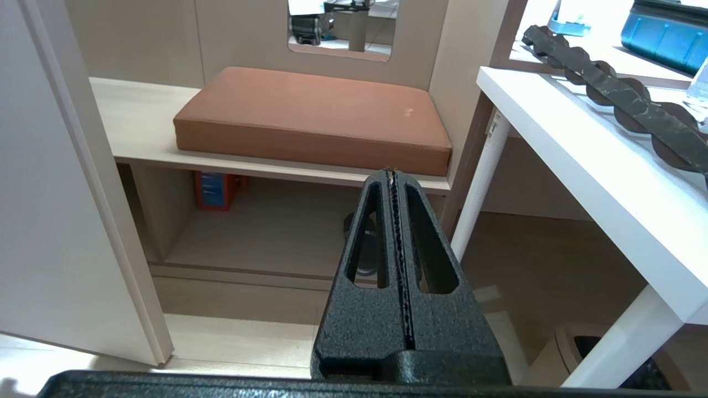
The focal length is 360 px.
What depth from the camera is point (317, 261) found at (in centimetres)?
112.5

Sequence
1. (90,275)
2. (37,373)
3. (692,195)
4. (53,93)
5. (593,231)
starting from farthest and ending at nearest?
1. (593,231)
2. (37,373)
3. (90,275)
4. (53,93)
5. (692,195)

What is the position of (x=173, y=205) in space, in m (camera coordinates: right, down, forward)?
(-0.563, 0.011, 1.099)

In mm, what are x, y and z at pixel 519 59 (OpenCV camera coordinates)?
(324, -279, 691)

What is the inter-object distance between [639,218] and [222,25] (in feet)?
3.863

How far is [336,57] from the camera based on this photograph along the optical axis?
1.162m

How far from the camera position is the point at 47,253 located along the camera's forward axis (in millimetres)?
664

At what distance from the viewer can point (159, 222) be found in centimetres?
103.8

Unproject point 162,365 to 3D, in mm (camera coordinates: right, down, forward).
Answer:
(-477, 406, 871)

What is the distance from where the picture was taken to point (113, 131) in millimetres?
922

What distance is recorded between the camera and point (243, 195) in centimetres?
129.7

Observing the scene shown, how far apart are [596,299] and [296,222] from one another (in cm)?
105.0

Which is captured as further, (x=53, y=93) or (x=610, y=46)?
(x=610, y=46)

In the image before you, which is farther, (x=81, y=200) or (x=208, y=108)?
(x=208, y=108)

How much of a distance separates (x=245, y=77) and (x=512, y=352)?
113.4cm

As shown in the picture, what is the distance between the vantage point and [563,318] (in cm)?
110.7

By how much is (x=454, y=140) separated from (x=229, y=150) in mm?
556

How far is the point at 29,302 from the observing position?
0.768m

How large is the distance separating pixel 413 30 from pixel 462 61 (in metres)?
0.330

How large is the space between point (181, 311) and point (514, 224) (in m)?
1.272

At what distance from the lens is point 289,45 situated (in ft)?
3.734

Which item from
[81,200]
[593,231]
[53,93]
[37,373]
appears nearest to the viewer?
[53,93]

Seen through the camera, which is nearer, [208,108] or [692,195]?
[692,195]
